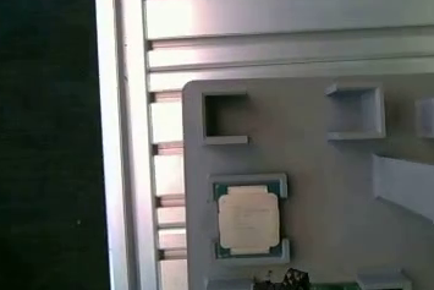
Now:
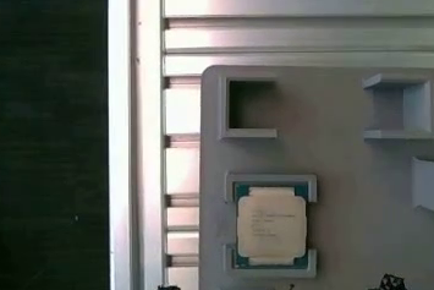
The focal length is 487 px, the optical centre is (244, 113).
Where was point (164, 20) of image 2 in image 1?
[147, 42]
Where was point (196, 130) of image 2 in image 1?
[180, 138]
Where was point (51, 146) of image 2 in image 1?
[51, 153]
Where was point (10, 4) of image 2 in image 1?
[5, 18]
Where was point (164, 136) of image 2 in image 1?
[152, 145]
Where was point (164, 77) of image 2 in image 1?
[149, 93]
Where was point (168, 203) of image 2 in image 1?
[158, 204]
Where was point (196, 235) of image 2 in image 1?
[183, 231]
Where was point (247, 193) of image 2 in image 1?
[226, 193]
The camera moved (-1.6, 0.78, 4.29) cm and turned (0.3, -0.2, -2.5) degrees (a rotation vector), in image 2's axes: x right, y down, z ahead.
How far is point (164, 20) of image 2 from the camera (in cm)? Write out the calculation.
Same point in image 1: (147, 42)
Lens distortion: small
Without the rotation = (147, 42) rotated by (-0.3, 0.2, 2.5) degrees = (152, 41)
Shift in y = 41 - 20 = 21 px
Pixels from centre = 41 - 113 = -72 px
Depth = (focal length * move down - pixels from centre * move ahead) / shift = (487 * 0.78 - (-72) * 4.29) / 21 = (379.86 - (-308.88)) / 21 = 688.74 / 21 = 32.8 cm
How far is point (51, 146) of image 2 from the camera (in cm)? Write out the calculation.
Same point in image 1: (51, 153)
Lens distortion: small
Without the rotation = (51, 153) rotated by (-0.3, 0.2, 2.5) degrees = (51, 147)
Shift in y = 147 - 146 = 1 px, too small to triangulate
Depth by eye ≈ 116.2 cm
